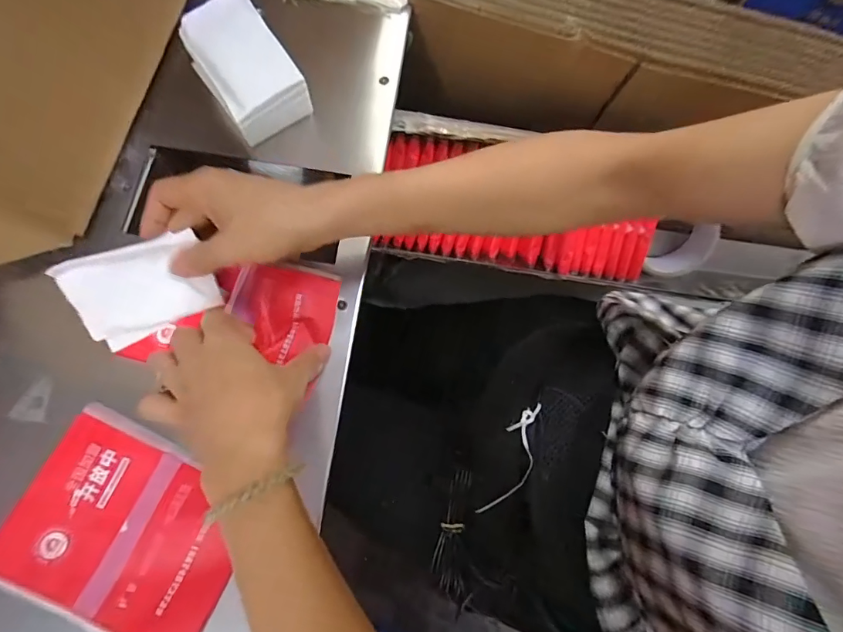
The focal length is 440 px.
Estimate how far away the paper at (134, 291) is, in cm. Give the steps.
Opposite edges: (76, 314), (214, 276)
Real size ~ 10.9 cm
Apparent size = sqrt((214 - 76)**2 + (314 - 276)**2) = 143 px
Distance from the camera = focal length * real size / apparent size = 440 * 10.9 / 143 = 33.5 cm
